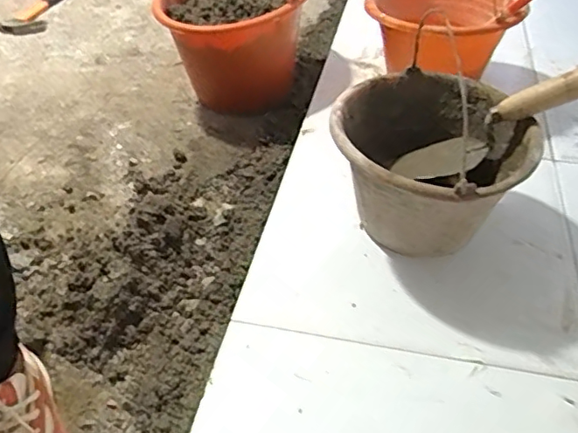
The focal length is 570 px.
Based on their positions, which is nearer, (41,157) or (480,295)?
(480,295)

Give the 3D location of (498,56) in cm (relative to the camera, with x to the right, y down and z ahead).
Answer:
(41.8, -31.9, 112.5)

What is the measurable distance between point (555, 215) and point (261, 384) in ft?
1.566

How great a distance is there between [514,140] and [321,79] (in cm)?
54.0

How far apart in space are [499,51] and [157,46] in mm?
721

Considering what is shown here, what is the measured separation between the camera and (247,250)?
0.777 metres

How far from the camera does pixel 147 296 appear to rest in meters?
0.713

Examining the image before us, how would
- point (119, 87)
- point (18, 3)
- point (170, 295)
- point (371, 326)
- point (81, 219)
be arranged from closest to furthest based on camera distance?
point (371, 326)
point (170, 295)
point (81, 219)
point (119, 87)
point (18, 3)

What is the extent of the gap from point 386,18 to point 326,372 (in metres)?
0.581

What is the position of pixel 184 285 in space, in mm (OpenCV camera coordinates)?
(-136, 90, 736)

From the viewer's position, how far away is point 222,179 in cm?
91.0

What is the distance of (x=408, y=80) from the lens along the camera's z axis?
0.771 meters

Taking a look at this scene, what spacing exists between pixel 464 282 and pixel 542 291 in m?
0.091

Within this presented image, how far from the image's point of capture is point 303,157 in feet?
2.967

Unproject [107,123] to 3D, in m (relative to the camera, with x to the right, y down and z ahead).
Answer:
(-0.325, -0.167, 1.025)

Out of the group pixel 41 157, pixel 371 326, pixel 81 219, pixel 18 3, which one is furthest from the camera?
pixel 18 3

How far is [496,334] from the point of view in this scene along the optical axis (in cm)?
63.6

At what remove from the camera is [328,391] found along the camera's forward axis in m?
0.582

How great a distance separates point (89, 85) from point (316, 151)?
0.525 meters

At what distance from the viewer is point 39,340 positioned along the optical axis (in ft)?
2.211

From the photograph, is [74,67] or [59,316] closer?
[59,316]

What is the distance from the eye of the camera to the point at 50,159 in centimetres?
95.1
